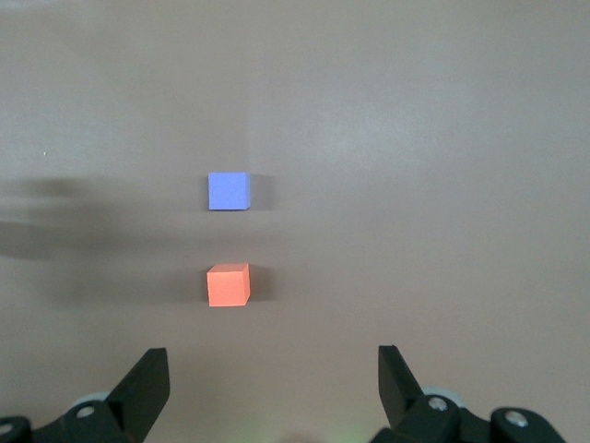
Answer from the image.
measured depth of the orange block at 228,285 ... 0.607 metres
depth at the spot at pixel 20,86 ... 0.627 metres
the orange block at 228,285 / the spot at pixel 87,84 distance ... 0.434 metres
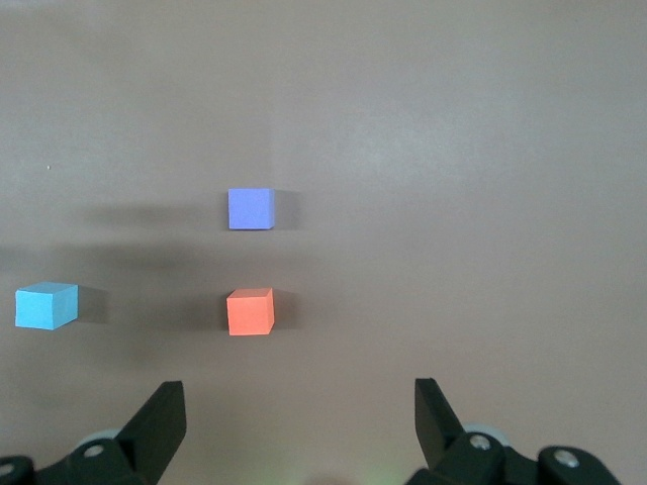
measured depth of the spot at pixel 40,376 ... 0.692 metres
depth at the purple block at 252,209 ... 0.583 metres
the blue block at 47,304 / the spot at pixel 40,376 distance ... 0.177 metres
